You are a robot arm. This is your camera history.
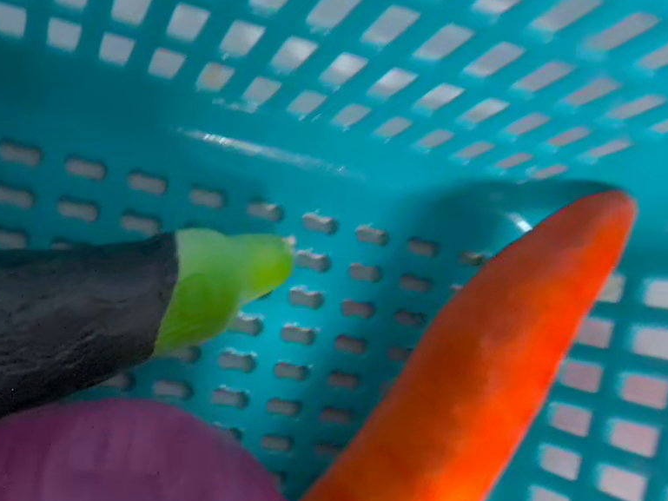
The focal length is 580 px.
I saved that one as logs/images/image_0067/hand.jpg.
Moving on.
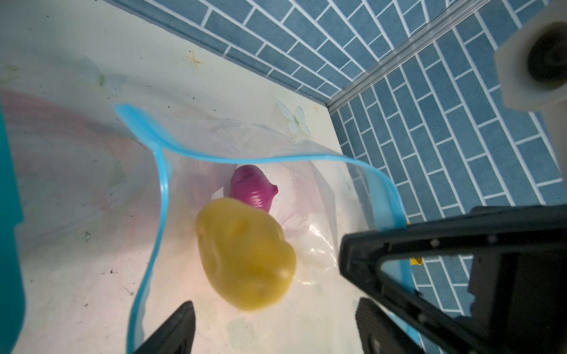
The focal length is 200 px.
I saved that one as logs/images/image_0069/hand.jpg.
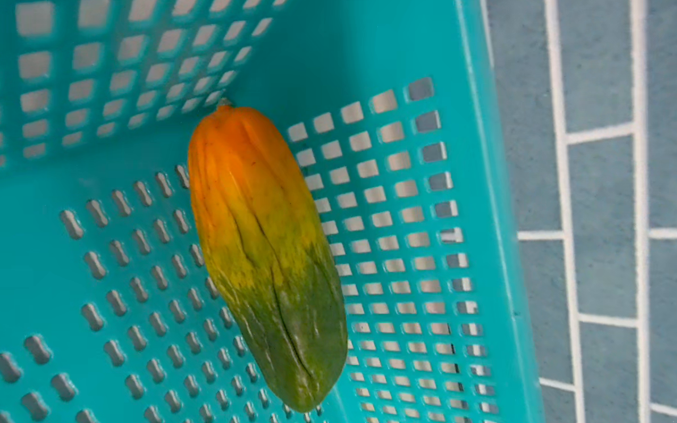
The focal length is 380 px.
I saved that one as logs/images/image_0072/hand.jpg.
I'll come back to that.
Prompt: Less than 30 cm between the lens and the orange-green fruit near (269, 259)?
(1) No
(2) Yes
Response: 2

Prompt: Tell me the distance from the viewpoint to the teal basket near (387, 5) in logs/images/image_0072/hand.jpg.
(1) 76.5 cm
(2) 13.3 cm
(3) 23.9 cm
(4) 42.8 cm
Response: 2

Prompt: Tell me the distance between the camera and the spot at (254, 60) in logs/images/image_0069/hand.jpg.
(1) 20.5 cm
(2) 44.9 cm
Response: 2

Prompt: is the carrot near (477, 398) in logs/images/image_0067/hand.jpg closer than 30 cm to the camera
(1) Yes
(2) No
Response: 1

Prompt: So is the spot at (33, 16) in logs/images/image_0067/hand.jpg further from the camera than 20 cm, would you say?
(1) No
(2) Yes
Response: 1

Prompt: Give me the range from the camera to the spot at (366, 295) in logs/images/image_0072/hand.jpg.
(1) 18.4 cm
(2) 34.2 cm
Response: 1

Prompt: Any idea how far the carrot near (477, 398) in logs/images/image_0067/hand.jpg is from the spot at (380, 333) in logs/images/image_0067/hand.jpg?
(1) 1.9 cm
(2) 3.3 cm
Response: 2

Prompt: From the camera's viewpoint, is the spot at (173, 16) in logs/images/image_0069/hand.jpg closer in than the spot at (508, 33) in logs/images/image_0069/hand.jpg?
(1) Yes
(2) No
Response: 1

